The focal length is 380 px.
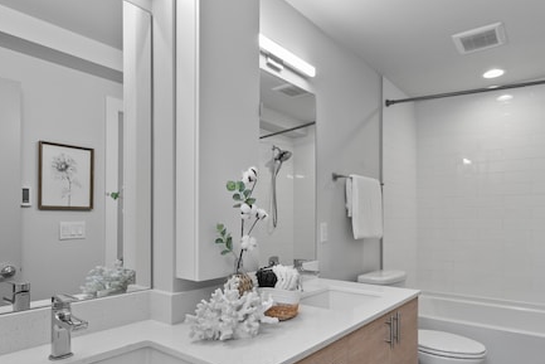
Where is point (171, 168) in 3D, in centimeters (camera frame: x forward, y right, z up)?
(142, -36, 5)

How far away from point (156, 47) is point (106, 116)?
33 cm

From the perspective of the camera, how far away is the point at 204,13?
1.41 metres

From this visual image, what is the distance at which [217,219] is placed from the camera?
4.54 feet

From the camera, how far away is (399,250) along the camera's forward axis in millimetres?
3451

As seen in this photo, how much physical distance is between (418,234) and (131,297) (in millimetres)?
3160

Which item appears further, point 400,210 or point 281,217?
point 400,210

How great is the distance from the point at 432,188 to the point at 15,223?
3.51 m

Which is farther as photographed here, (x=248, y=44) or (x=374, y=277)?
(x=374, y=277)

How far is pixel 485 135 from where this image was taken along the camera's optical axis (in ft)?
11.6

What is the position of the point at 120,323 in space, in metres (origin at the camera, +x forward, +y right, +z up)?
(1.29, -0.52, -0.48)

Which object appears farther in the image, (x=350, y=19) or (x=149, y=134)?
(x=350, y=19)

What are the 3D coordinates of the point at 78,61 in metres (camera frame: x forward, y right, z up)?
(1.33, -0.64, 0.39)

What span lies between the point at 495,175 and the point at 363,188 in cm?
157

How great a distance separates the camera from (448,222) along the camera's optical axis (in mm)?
3641

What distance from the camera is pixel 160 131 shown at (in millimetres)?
1464

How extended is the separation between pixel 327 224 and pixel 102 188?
1.49m

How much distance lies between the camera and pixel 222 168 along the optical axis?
4.65ft

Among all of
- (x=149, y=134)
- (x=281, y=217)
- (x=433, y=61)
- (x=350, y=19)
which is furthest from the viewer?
(x=433, y=61)

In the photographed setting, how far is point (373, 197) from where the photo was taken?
280 centimetres

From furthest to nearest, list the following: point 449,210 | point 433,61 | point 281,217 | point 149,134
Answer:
1. point 449,210
2. point 433,61
3. point 281,217
4. point 149,134

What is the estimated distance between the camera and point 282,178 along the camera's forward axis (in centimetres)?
209

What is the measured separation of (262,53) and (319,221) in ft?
3.39
